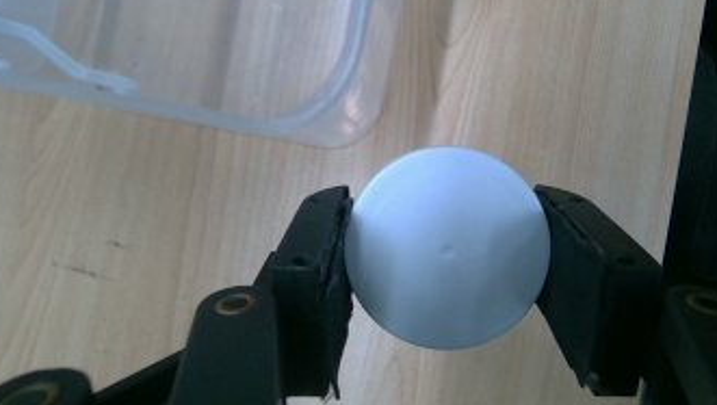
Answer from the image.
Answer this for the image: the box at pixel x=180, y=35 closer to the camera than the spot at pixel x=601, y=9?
No

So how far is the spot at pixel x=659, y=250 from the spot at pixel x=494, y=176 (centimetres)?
19.2 cm

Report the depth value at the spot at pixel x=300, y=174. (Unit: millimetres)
263 mm

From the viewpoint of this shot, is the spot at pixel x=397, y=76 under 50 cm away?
Yes

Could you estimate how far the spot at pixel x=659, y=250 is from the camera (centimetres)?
22.6 cm

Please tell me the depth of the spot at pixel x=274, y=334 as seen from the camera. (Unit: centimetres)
6.3 cm

